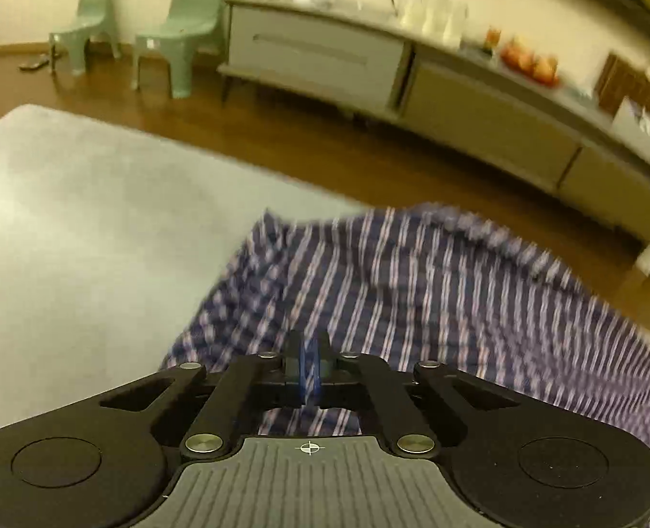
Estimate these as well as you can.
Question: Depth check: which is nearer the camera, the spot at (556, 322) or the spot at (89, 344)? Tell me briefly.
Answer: The spot at (89, 344), I think.

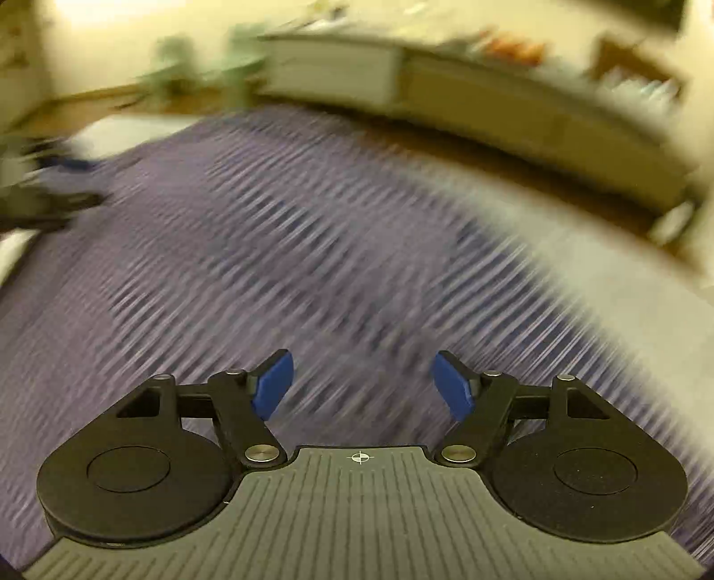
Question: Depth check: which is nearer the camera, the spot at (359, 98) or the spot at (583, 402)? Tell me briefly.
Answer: The spot at (583, 402), I think.

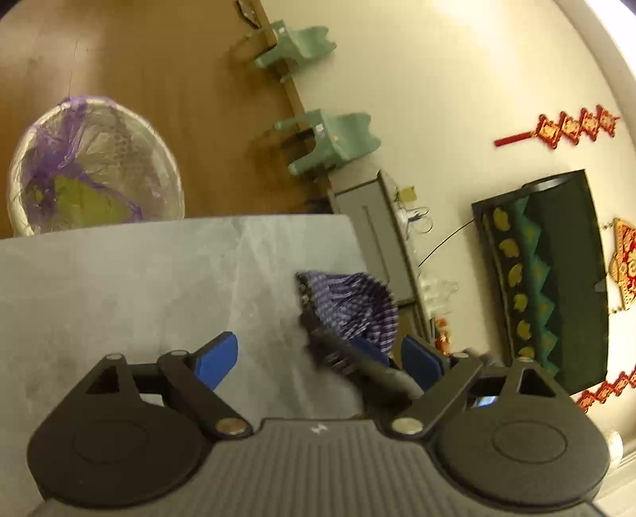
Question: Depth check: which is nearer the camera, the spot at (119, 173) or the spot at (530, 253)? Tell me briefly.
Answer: The spot at (119, 173), I think.

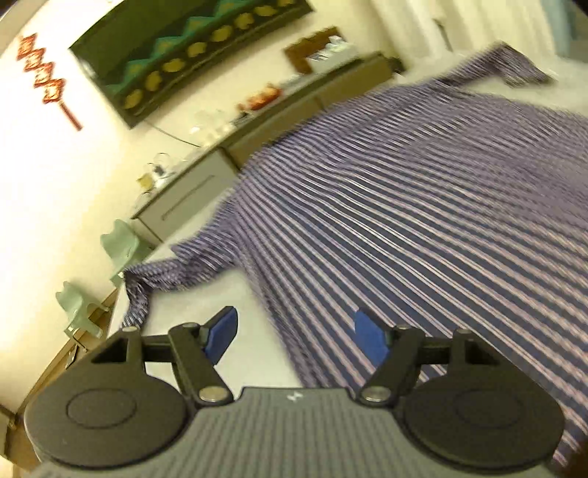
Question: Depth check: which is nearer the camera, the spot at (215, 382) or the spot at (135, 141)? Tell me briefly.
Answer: The spot at (215, 382), I think.

